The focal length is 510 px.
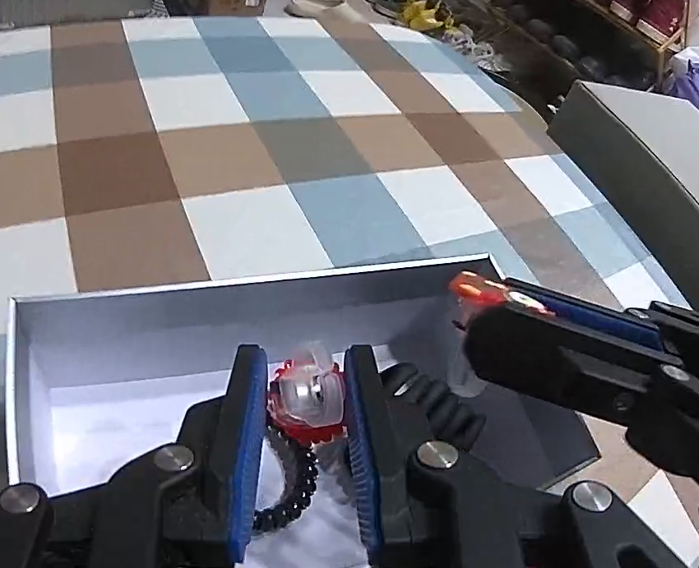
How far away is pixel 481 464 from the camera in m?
0.079

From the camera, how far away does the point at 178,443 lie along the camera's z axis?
0.279 ft

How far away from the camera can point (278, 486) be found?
7.17 inches

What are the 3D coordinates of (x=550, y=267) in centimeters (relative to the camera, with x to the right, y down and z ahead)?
(13.4, -0.9, 31.9)

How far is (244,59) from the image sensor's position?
1.205 feet

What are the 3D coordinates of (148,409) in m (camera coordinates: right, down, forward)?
(-0.078, 0.051, 0.184)

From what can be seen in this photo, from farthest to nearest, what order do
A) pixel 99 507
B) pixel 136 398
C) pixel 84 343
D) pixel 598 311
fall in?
pixel 136 398, pixel 84 343, pixel 598 311, pixel 99 507

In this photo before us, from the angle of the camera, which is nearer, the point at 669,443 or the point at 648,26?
the point at 669,443

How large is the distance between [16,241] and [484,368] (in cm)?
21.9

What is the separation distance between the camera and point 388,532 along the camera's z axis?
0.230 feet

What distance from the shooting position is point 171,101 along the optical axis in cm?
30.8

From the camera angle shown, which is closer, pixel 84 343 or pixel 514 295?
pixel 514 295

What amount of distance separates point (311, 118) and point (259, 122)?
0.131 ft

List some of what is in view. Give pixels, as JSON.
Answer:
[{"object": "black coil band", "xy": [292, 486]}, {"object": "open grey box", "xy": [33, 375]}]

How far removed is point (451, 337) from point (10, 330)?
181 mm

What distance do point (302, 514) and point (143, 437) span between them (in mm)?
67

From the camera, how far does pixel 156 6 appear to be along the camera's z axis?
3.951 ft

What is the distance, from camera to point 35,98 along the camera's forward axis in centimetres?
27.2
